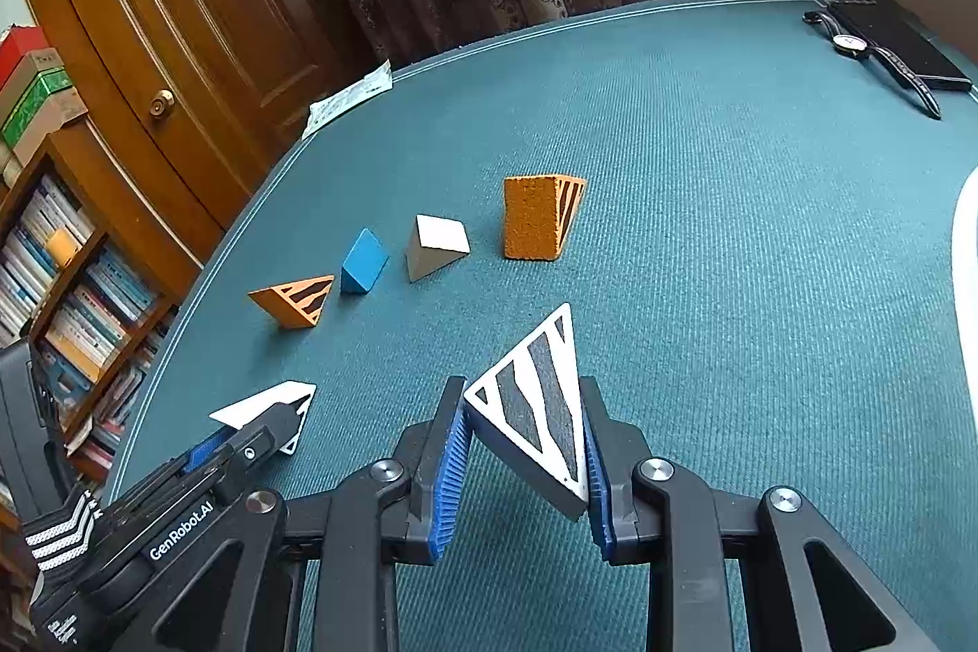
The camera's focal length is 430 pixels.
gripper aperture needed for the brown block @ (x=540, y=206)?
1.4in.
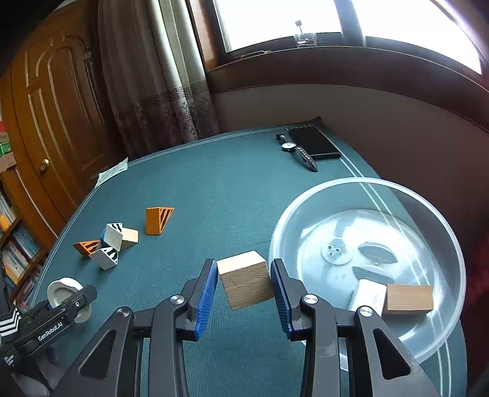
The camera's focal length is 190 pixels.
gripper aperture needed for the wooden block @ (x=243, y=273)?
1.1in.
